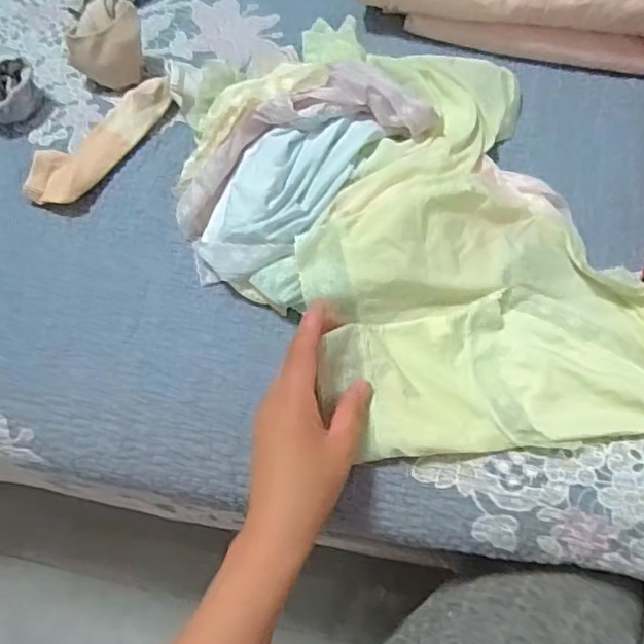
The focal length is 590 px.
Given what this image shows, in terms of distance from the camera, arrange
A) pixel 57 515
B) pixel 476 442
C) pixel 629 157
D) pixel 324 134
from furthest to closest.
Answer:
pixel 57 515, pixel 629 157, pixel 324 134, pixel 476 442

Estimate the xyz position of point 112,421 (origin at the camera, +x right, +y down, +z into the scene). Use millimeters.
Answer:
(-149, 71, 427)

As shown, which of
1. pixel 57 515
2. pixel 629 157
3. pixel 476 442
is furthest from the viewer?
pixel 57 515

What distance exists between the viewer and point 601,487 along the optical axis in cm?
37.9

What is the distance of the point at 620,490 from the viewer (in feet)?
1.24

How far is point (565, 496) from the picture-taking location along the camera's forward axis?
0.38 meters

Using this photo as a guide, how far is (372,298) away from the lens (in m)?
0.41

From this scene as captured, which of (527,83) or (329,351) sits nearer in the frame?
(329,351)

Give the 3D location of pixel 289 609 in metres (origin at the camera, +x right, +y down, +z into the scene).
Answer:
(-0.057, 0.513, 1.059)

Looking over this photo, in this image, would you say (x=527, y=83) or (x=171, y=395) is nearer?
(x=171, y=395)

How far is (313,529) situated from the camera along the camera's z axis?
1.161 feet

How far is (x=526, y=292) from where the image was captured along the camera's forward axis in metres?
0.42

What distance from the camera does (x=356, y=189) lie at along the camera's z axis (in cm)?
43.3

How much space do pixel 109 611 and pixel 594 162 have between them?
0.85 meters

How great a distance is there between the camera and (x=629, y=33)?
494mm

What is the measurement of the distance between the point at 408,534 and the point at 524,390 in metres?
0.13

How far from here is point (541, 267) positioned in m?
0.43

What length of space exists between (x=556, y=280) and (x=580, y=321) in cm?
3.6

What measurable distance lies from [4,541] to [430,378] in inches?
26.33

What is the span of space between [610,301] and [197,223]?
316 mm

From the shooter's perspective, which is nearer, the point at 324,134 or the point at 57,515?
the point at 324,134

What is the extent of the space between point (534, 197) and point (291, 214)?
0.19 m

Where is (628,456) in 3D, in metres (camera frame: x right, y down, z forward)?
(0.200, 0.087, 0.382)
